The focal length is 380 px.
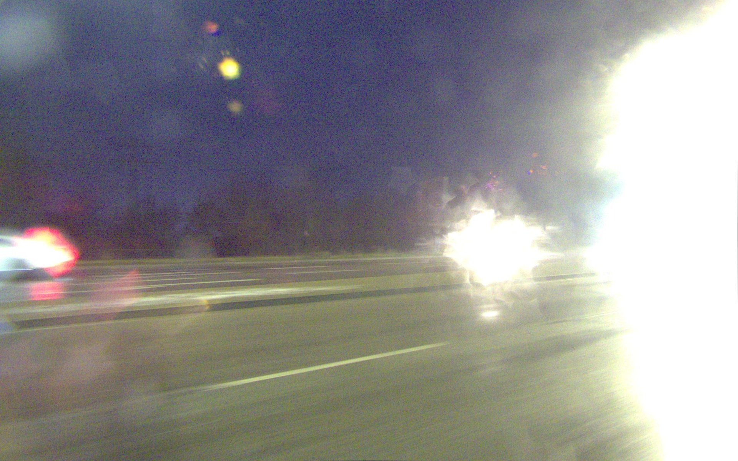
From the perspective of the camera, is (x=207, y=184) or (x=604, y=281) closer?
(x=604, y=281)

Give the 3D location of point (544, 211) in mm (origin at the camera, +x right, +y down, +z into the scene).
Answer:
(22647, -2681, 49537)

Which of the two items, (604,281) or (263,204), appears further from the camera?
(263,204)

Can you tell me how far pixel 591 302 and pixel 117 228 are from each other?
59.6 m

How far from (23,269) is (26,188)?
19271 mm

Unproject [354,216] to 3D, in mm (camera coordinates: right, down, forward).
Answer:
(-1562, -1533, 34938)

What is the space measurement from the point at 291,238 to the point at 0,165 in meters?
19.3

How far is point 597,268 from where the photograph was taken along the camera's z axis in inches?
537

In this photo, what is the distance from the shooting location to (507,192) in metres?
51.1

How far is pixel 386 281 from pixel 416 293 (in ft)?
3.08

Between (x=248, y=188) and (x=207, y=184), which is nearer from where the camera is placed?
(x=207, y=184)

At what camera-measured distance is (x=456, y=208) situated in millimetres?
40290

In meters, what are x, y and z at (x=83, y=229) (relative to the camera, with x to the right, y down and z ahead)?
(-28.69, -0.37, 37.67)

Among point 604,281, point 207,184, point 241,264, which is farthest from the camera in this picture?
point 207,184

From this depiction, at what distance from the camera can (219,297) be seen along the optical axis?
7151 mm

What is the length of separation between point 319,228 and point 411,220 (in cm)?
979

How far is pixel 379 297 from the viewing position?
8320 millimetres

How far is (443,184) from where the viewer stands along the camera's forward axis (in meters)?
31.4

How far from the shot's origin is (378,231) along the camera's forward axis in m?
35.3

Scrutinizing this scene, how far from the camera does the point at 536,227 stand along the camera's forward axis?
1963 inches

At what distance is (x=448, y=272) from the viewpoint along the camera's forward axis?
1115 centimetres

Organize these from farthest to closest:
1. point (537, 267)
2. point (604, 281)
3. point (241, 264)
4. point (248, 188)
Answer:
point (248, 188)
point (241, 264)
point (537, 267)
point (604, 281)

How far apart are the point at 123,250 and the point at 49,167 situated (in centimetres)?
783
